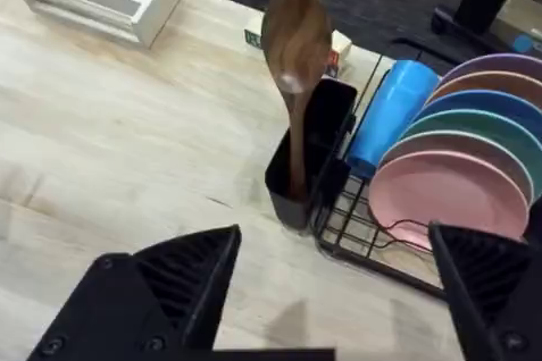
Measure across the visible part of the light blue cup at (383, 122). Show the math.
Physical span ≈ 16.3 cm
Edges: (352, 169), (423, 63)
Span in pixels = √((423 − 352)² + (169 − 63)²) = 128 px
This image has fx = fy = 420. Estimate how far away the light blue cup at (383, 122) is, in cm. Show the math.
Distance = focal length × physical span / span in pixels = 420 × 16.3 / 128 = 53.5 cm
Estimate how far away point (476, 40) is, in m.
1.728
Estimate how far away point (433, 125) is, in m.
0.449
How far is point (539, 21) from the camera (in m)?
1.751
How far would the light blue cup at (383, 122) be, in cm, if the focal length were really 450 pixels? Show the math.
Distance = focal length × physical span / span in pixels = 450 × 16.3 / 128 = 57.3 cm
